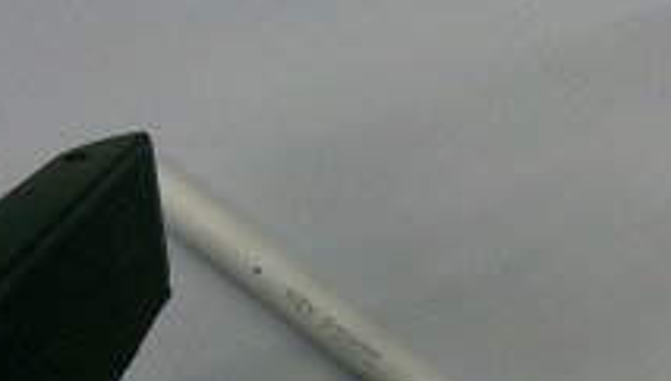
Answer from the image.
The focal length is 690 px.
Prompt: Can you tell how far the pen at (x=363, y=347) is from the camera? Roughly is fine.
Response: about 17 centimetres

